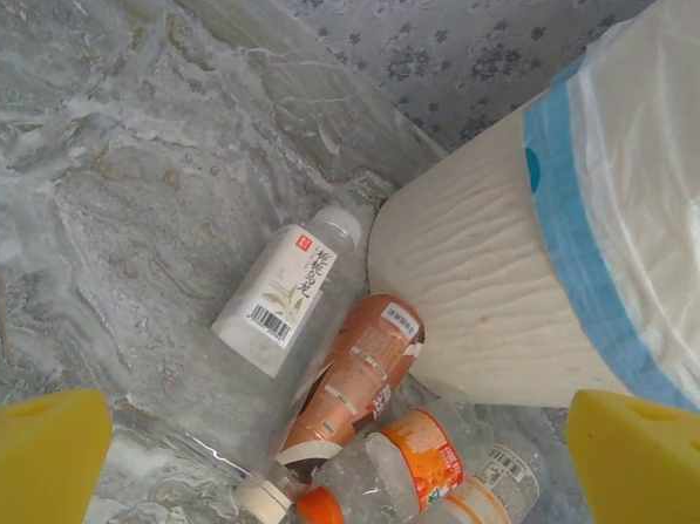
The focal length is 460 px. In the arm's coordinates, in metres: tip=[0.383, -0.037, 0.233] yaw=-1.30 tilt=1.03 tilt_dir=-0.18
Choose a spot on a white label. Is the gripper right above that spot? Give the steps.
White label: pixel (284, 292)
Spot straight below the gripper: (109, 439)
Error right in the picture: about 0.077 m
Error up in the picture: about 0.087 m
Picture right, in the arm's axes = (cos(yaw), sin(yaw)) = (cos(-1.30), sin(-1.30)) = (0.267, -0.964)
Picture up, in the arm's axes = (-sin(yaw), cos(yaw)) = (0.964, 0.267)
Move = error right * picture right + error up * picture up = 0.077 * (0.267, -0.964) + 0.087 * (0.964, 0.267) = (0.104, -0.051) m
Target = tip + move = (0.383, -0.037) + (0.104, -0.051) = (0.487, -0.088) m
Distance to move = sqrt(0.104^2 + (-0.051)^2) = 0.116 m
Lined up (within 0.02 m)? 0.116 >= 0.02, so no
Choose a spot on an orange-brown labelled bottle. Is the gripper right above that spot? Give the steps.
Orange-brown labelled bottle: pixel (354, 374)
Spot straight below the gripper: (109, 439)
Error right in the picture: about 0.130 m
Error up in the picture: about 0.041 m
Picture right, in the arm's axes = (cos(yaw), sin(yaw)) = (cos(-1.30), sin(-1.30)) = (0.267, -0.964)
Picture up, in the arm's axes = (-sin(yaw), cos(yaw)) = (0.964, 0.267)
Move = error right * picture right + error up * picture up = 0.130 * (0.267, -0.964) + 0.041 * (0.964, 0.267) = (0.074, -0.114) m
Target = tip + move = (0.383, -0.037) + (0.074, -0.114) = (0.457, -0.151) m
Distance to move = sqrt(0.074^2 + (-0.114)^2) = 0.136 m
Lined up (within 0.02 m)? 0.136 >= 0.02, so no
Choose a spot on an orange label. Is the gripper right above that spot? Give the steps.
Orange label: pixel (416, 460)
Spot straight below the gripper: (109, 439)
Error right in the picture: about 0.186 m
Error up in the picture: about -0.010 m
Picture right, in the arm's axes = (cos(yaw), sin(yaw)) = (cos(-1.30), sin(-1.30)) = (0.267, -0.964)
Picture up, in the arm's axes = (-sin(yaw), cos(yaw)) = (0.964, 0.267)
Move = error right * picture right + error up * picture up = 0.186 * (0.267, -0.964) + (-0.010) * (0.964, 0.267) = (0.040, -0.182) m
Target = tip + move = (0.383, -0.037) + (0.040, -0.182) = (0.423, -0.219) m
Distance to move = sqrt(0.040^2 + (-0.182)^2) = 0.186 m
Lined up (within 0.02 m)? 0.186 >= 0.02, so no
